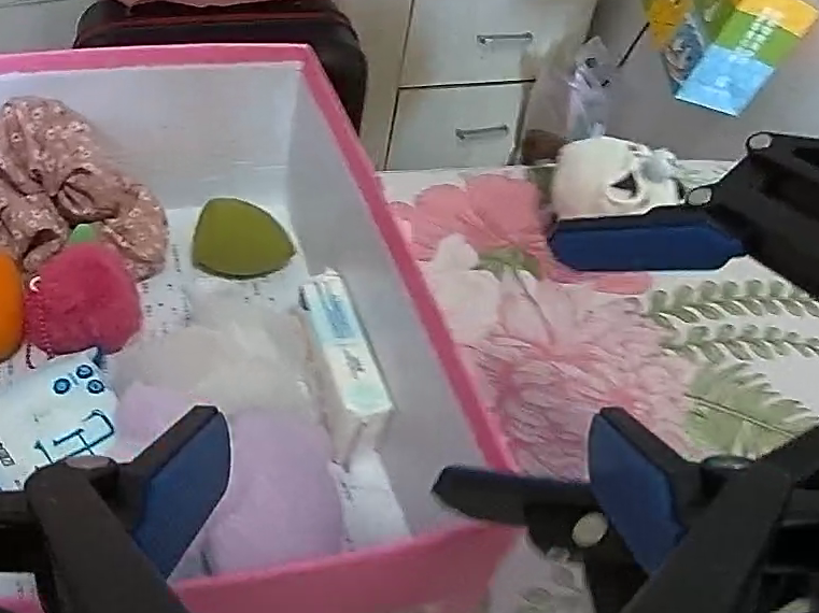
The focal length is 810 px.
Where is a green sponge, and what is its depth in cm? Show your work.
Pixel: (242, 239)
Endpoints: (195, 227), (291, 258)
Span in the image = √((291 − 195)² + (258 − 227)²) = 101 px
Real span ≈ 5.4 cm
Distance from the camera = focal length × real span / span in the image = 810 × 5.4 / 101 = 43.3 cm
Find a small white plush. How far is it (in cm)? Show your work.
Pixel: (608, 180)
Endpoints: (550, 180), (678, 171)
Span in the image = √((678 − 550)² + (180 − 171)²) = 128 px
Real span ≈ 7.9 cm
Distance from the camera = focal length × real span / span in the image = 810 × 7.9 / 128 = 50.0 cm
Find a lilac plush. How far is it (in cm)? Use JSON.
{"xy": [274, 486], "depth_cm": 27.7}
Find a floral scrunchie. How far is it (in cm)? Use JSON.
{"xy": [48, 185], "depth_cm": 37.6}
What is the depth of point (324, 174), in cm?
39.5
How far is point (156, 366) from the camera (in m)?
0.319
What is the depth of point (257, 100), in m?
0.424
